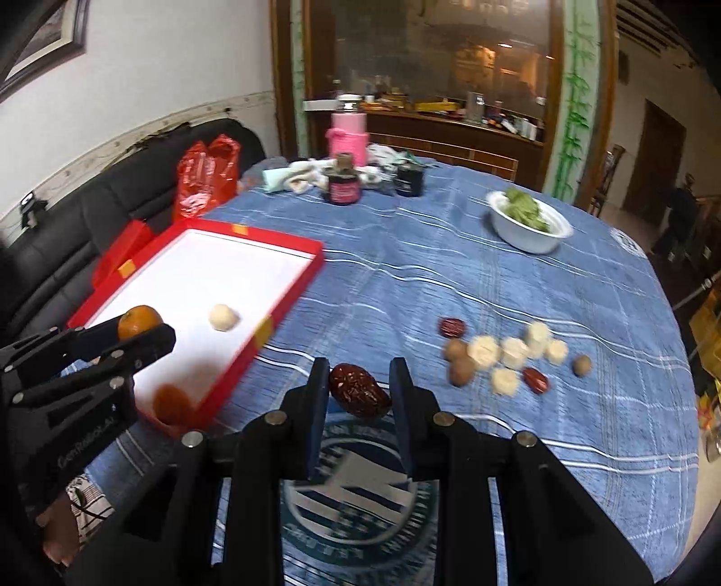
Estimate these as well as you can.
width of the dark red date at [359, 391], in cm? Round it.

2

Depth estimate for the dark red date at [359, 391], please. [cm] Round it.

11

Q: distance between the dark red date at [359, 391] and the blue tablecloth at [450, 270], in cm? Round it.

25

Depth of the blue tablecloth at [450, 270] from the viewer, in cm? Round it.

32

